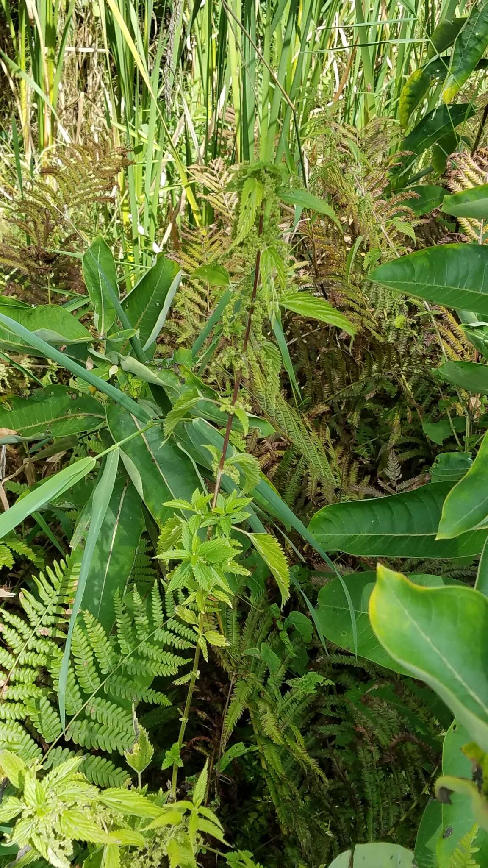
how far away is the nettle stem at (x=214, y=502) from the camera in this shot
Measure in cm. 87.0
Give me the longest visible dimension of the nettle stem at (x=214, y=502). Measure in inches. 28.3
